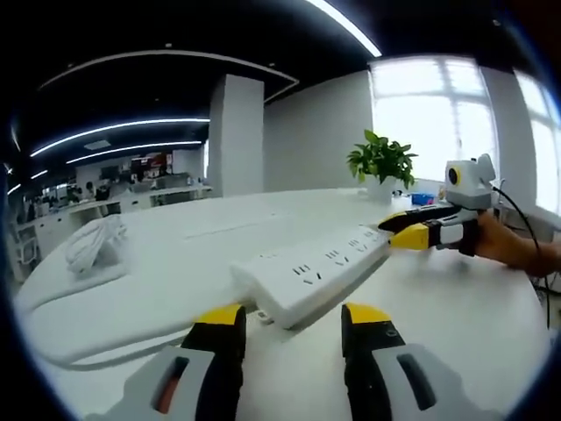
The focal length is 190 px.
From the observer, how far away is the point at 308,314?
0.436 ft

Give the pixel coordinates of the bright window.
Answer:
(438, 114)

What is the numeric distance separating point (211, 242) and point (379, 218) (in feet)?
1.37

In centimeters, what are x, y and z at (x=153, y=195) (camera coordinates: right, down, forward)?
(-158.7, -29.0, 175.8)

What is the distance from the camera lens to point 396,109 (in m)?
1.80

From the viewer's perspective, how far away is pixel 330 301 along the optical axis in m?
0.15

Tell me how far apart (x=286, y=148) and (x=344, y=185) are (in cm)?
146.7

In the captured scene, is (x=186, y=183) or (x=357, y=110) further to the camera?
(x=186, y=183)

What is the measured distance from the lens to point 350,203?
703 mm

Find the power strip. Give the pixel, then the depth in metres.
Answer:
[316,270], 0.158 metres

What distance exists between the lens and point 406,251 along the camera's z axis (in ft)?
0.83

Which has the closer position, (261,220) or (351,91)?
(261,220)

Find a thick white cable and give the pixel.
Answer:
(96,244)

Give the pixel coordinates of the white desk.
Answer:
[456, 316]

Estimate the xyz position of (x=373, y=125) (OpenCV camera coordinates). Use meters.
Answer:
(1.150, -1.266, 2.086)

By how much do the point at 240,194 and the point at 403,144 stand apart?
2423mm

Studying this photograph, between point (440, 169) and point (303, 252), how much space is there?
232.5 centimetres

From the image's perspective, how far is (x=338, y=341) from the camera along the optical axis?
4.30 inches

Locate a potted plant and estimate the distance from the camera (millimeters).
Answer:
[381, 162], 786 millimeters

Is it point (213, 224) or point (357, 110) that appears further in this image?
point (357, 110)

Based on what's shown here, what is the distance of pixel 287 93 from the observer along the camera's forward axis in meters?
3.11

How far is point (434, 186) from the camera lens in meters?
1.61
